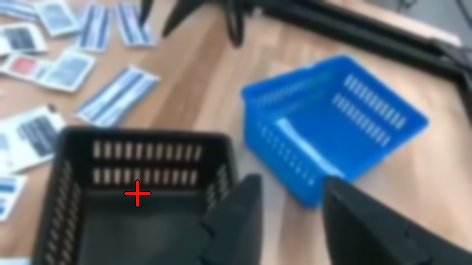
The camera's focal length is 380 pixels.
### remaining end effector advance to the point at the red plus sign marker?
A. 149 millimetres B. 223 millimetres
A

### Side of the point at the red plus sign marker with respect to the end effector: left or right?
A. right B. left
B

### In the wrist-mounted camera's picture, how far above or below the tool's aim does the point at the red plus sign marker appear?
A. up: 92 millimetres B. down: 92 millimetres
B

